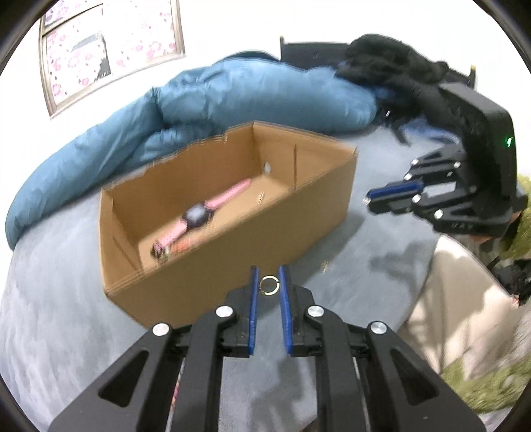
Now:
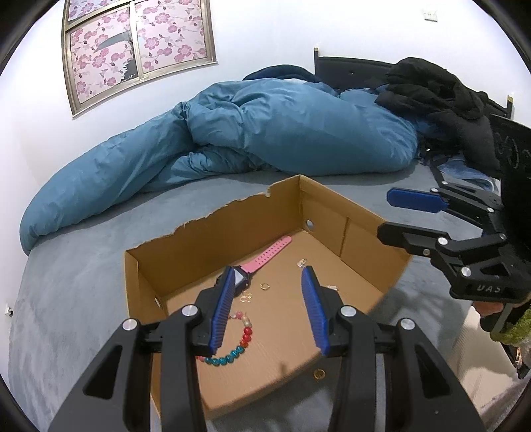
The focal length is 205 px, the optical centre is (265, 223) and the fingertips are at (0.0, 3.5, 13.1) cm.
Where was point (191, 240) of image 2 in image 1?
[160, 182]
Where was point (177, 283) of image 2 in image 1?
[148, 225]
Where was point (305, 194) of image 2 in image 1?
[259, 138]
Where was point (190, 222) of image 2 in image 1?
[158, 165]
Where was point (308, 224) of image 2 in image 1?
[266, 168]
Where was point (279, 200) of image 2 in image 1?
[237, 147]
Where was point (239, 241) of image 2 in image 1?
[203, 182]
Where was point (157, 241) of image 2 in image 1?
[130, 182]
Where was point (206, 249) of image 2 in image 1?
[173, 190]
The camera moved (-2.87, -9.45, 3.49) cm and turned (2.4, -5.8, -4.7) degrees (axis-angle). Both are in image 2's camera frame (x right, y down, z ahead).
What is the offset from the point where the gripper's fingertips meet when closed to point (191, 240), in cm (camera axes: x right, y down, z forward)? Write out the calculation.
Same point in image 1: (160, 182)
Lens distortion: too large to triangulate
Estimated depth ~ 27.6 cm
Right of the camera ~ -10.5 cm
Down from the camera ~ 2.4 cm
Offset = (right, down, depth) - fingertips = (-10.5, 2.4, 27.6) - (0.0, 3.5, 13.1) = (-10.5, -1.1, 14.5) cm
Between the fingers? no
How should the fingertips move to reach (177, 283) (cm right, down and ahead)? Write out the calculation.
Same point in image 1: (148, 225)
Lens distortion: too large to triangulate
Estimated depth ~ 29.5 cm
Right of the camera ~ -14.1 cm
Down from the camera ~ 9.5 cm
Offset = (right, down, depth) - fingertips = (-14.1, 9.5, 29.5) - (0.0, 3.5, 13.1) = (-14.1, 6.0, 16.4) cm
Between the fingers? no
